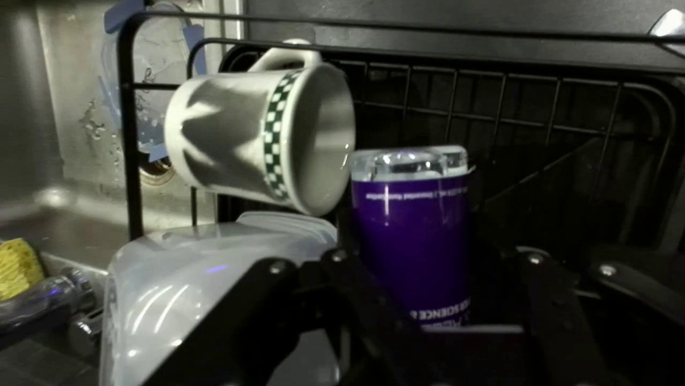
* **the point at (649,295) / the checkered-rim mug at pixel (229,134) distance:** 18 centimeters
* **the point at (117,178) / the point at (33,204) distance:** 15 centimeters
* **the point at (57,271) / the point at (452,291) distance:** 58 centimeters
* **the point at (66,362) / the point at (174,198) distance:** 26 centimeters
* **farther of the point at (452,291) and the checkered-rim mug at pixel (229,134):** The checkered-rim mug at pixel (229,134)
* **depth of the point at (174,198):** 60 centimeters
